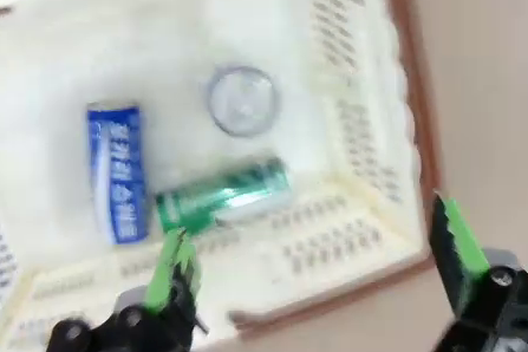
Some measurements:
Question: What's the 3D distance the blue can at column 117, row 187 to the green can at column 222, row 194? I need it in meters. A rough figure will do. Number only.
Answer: 0.10

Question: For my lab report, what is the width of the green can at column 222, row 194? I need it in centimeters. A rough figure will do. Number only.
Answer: 5

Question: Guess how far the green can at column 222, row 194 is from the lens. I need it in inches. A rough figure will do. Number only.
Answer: 16

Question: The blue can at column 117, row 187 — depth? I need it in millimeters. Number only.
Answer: 367

